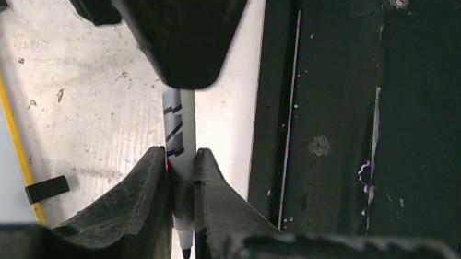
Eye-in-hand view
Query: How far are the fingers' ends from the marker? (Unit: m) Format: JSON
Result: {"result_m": 0.026}
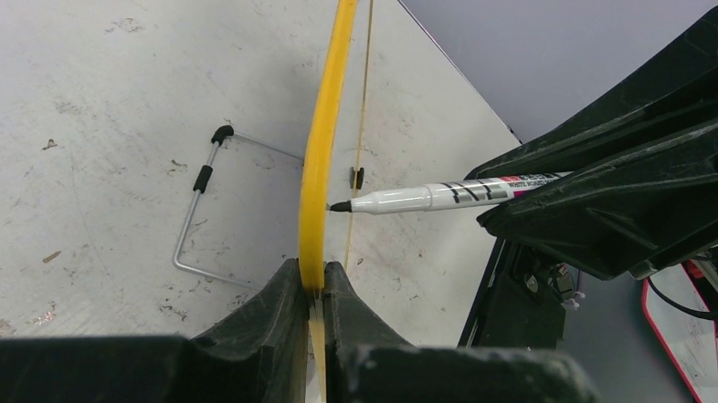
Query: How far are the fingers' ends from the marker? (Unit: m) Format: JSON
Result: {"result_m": 0.053}
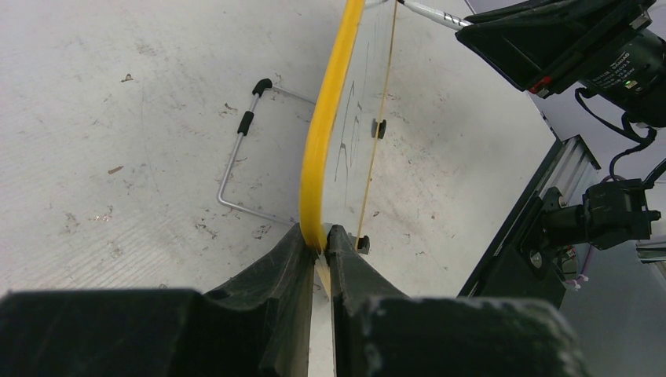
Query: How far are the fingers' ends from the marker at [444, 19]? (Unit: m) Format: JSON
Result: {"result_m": 0.262}
